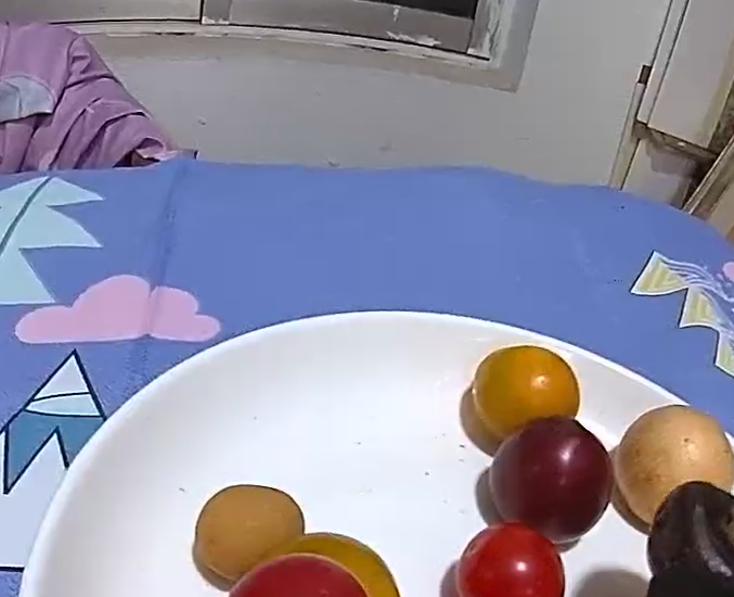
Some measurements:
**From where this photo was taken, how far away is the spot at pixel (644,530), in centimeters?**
21.7 cm.

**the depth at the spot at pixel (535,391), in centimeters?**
22.2 cm.

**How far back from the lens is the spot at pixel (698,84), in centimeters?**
132.2 cm.

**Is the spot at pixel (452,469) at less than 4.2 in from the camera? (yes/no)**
No.

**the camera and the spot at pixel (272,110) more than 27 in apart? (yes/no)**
Yes.

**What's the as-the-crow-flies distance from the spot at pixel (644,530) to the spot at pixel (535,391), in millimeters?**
66 mm.

